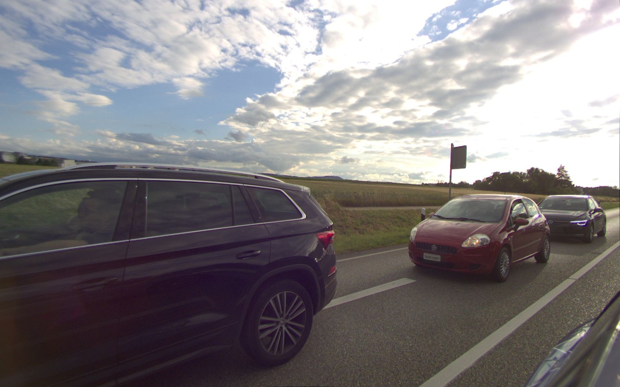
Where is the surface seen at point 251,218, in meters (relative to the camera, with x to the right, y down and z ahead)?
(-0.47, 0.24, 2.74)

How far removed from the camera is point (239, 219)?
2.70 metres

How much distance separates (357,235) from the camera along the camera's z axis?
10.7m

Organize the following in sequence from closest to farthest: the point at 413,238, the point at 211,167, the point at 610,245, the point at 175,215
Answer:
the point at 175,215
the point at 211,167
the point at 413,238
the point at 610,245

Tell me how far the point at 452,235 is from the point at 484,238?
49 cm

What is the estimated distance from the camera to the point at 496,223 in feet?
18.3

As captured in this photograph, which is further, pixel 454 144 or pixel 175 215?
pixel 454 144

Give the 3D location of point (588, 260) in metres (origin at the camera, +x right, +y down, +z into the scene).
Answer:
(6.26, 1.50, 7.09)

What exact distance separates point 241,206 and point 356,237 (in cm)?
805

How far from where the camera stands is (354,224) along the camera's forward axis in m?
13.6

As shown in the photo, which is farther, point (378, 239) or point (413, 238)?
point (378, 239)

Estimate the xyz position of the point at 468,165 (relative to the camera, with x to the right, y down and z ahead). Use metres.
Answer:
(7.26, -1.03, 14.27)

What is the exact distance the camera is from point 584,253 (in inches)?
312

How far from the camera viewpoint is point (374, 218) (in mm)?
14845

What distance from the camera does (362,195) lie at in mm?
21304

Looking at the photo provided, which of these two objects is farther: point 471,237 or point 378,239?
point 378,239

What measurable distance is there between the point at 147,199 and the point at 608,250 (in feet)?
35.7

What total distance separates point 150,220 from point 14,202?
0.69m

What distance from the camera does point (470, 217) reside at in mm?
7159

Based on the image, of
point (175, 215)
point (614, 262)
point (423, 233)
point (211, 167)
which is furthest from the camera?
point (614, 262)

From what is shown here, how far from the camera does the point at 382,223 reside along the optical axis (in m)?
14.6

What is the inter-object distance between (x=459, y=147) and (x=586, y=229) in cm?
623

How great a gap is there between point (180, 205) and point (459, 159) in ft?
48.8
